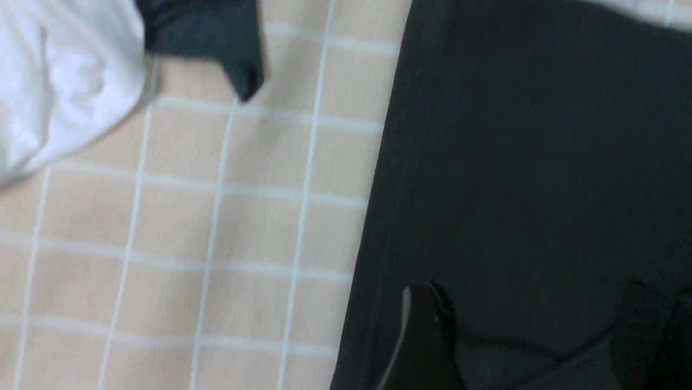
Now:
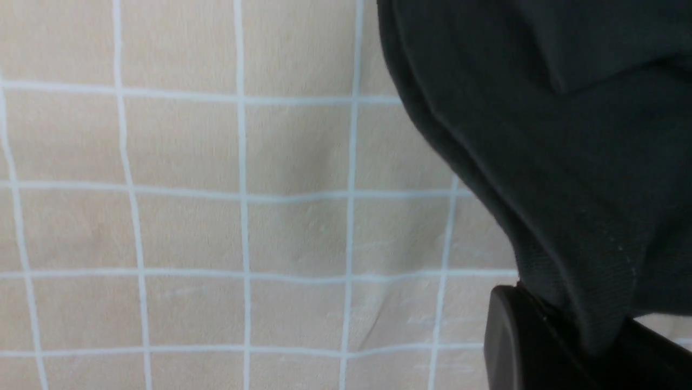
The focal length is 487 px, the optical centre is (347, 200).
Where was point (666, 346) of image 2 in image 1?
on the gripper
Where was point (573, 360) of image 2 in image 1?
on the gripper
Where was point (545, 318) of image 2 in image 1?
on the gripper
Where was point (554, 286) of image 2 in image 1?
on the gripper
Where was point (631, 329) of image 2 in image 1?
on the gripper
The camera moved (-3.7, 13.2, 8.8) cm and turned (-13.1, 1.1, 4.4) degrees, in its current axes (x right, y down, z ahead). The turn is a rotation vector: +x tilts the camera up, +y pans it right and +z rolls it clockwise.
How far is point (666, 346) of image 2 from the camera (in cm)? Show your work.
In image 1: it moves with the camera, so can't triangulate
Estimated depth ≈ 8.8 cm
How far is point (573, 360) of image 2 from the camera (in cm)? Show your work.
In image 1: it moves with the camera, so can't triangulate
Estimated depth ≈ 8.5 cm
